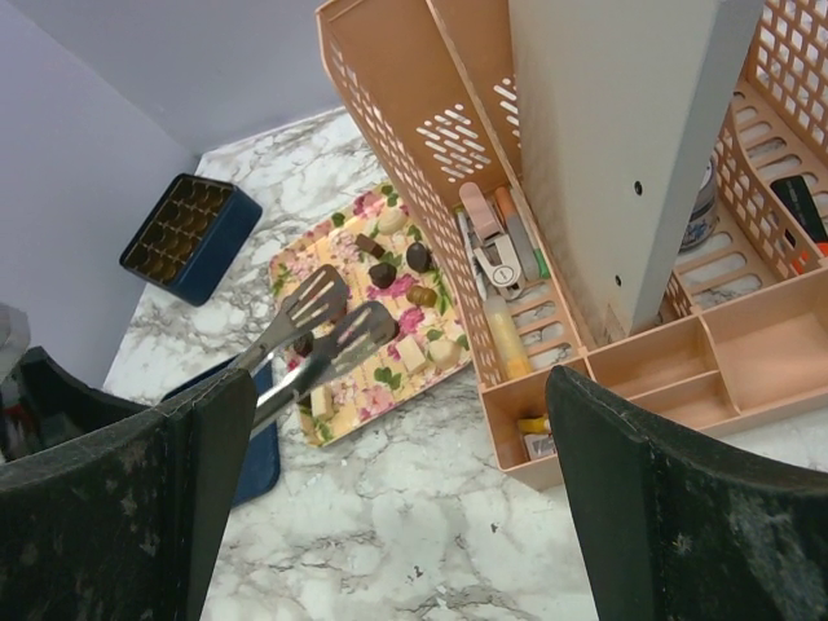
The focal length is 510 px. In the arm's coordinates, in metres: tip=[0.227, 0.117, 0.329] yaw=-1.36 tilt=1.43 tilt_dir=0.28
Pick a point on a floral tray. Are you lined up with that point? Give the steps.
Floral tray: at (381, 384)
Spot straight below the gripper: (594, 524)
Gap right in the image ≈ -0.191 m
Gap up in the image ≈ 0.152 m
Image right, in the arm's axes = (cos(yaw), sin(yaw)) = (cos(-1.36), sin(-1.36)) = (0.209, -0.978)
Image up, in the arm's axes = (-sin(yaw), cos(yaw)) = (0.978, 0.209)
Move = gap right * image right + gap up * image up = -0.191 * (0.209, -0.978) + 0.152 * (0.978, 0.209) = (0.109, 0.219) m
Target = tip + move = (0.227, 0.117) + (0.109, 0.219) = (0.336, 0.336) m
Length of the move = sqrt(0.109^2 + 0.219^2) = 0.245 m
Lined up (within 0.02 m)? 0.245 >= 0.02, so no
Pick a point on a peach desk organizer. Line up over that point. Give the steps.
Peach desk organizer: at (738, 365)
Spot straight below the gripper: (594, 524)
Gap right in the image ≈ 0.127 m
Gap up in the image ≈ 0.099 m
Image right, in the arm's axes = (cos(yaw), sin(yaw)) = (cos(-1.36), sin(-1.36)) = (0.209, -0.978)
Image up, in the arm's axes = (-sin(yaw), cos(yaw)) = (0.978, 0.209)
Move = gap right * image right + gap up * image up = 0.127 * (0.209, -0.978) + 0.099 * (0.978, 0.209) = (0.123, -0.104) m
Target = tip + move = (0.227, 0.117) + (0.123, -0.104) = (0.350, 0.013) m
Length of the move = sqrt(0.123^2 + (-0.104)^2) = 0.161 m
Lined up before the move (within 0.02 m)? 0.161 >= 0.02, so no
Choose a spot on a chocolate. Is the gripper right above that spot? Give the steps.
Chocolate: at (383, 272)
Spot straight below the gripper: (594, 524)
Gap right in the image ≈ -0.180 m
Gap up in the image ≈ 0.281 m
Image right, in the arm's axes = (cos(yaw), sin(yaw)) = (cos(-1.36), sin(-1.36)) = (0.209, -0.978)
Image up, in the arm's axes = (-sin(yaw), cos(yaw)) = (0.978, 0.209)
Move = gap right * image right + gap up * image up = -0.180 * (0.209, -0.978) + 0.281 * (0.978, 0.209) = (0.237, 0.235) m
Target = tip + move = (0.227, 0.117) + (0.237, 0.235) = (0.464, 0.352) m
Length of the move = sqrt(0.237^2 + 0.235^2) = 0.334 m
Lined up (within 0.02 m)? 0.334 >= 0.02, so no
